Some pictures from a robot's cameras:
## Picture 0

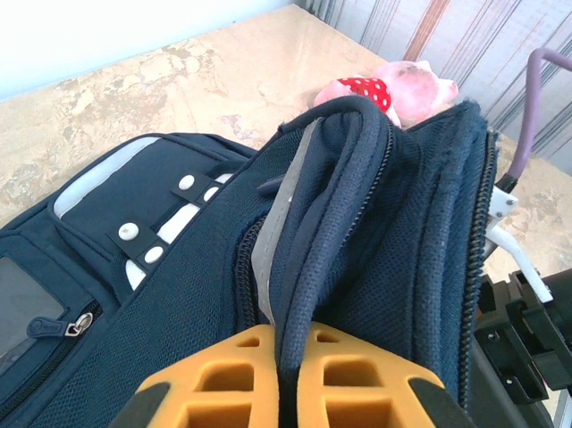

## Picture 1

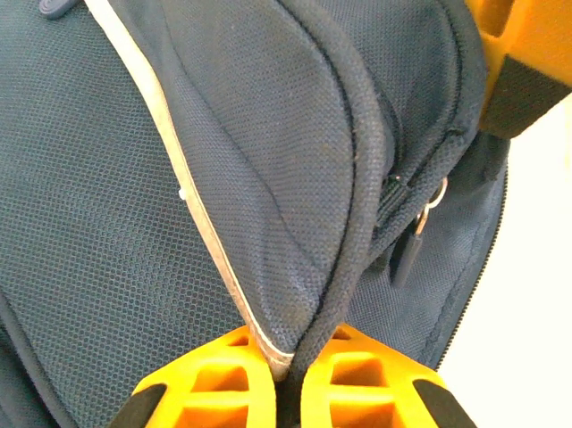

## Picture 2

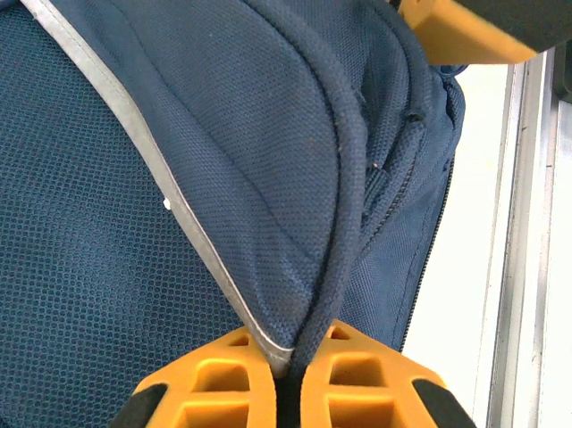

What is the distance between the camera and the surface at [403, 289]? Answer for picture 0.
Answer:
0.079 m
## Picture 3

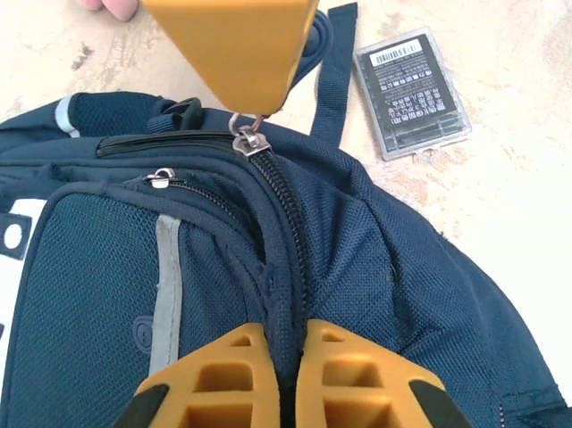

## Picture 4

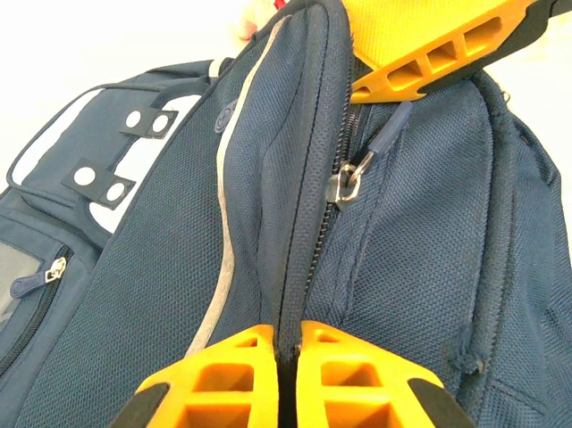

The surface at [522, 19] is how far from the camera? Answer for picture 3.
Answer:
0.241 m
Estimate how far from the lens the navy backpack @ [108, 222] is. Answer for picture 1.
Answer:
0.127 m
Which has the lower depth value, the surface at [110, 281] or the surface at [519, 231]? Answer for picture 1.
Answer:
the surface at [110, 281]
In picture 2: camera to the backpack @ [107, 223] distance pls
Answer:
0.128 m
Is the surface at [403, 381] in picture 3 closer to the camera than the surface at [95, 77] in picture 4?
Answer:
yes
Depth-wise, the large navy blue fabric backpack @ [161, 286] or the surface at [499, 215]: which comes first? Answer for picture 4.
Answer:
the surface at [499, 215]
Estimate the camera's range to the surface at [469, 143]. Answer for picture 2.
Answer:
0.271 m
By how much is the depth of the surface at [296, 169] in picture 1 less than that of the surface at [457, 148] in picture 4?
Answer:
0.039 m
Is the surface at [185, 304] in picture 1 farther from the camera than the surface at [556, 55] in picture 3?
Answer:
no
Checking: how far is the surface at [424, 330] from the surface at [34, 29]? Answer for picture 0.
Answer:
0.558 m
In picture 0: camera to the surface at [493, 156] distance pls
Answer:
0.088 m
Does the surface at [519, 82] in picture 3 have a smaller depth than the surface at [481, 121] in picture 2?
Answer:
yes
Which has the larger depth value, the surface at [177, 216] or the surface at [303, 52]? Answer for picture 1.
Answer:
the surface at [177, 216]
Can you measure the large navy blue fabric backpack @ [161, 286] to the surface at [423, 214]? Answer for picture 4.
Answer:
0.102 m
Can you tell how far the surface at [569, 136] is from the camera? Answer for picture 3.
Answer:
0.212 m
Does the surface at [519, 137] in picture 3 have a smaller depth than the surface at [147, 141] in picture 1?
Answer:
no
